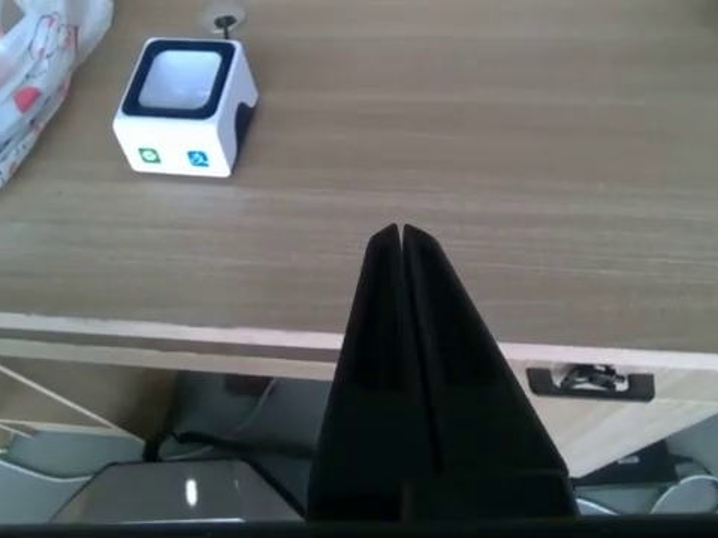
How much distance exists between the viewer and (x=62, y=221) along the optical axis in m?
0.42

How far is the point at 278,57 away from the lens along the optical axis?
539mm

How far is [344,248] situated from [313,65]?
24.4 centimetres

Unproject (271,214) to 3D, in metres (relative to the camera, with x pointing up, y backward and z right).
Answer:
(0.047, -0.423, -0.076)

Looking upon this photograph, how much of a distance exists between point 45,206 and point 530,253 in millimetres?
421

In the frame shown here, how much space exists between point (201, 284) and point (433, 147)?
0.803 feet

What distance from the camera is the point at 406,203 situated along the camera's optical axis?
0.43m

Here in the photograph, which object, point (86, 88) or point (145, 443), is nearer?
point (86, 88)

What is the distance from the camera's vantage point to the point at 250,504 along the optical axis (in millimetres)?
931

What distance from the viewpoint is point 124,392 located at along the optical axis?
942 mm

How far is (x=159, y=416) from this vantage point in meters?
1.05

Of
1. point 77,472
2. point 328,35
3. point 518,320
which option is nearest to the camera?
point 518,320

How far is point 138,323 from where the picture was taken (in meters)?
0.38

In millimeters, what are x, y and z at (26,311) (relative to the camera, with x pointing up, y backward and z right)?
(-33, -377, -259)

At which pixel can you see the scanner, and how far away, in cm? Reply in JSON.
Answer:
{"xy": [184, 105], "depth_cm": 41.5}

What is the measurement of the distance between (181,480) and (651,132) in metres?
0.97

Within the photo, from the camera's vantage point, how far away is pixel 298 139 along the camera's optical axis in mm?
470

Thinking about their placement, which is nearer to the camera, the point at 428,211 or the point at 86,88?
the point at 428,211
